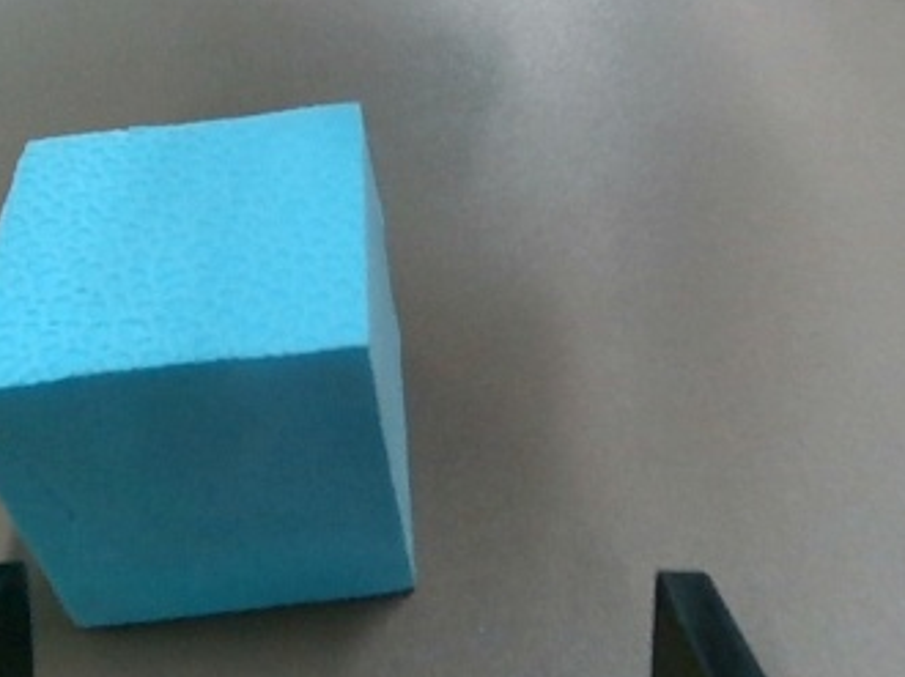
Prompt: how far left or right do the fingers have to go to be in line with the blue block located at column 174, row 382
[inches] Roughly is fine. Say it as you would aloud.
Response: Left one inch.

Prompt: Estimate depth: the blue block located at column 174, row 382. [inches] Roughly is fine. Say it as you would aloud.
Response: Six inches.

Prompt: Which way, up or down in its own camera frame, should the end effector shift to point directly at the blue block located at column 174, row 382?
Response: Up.

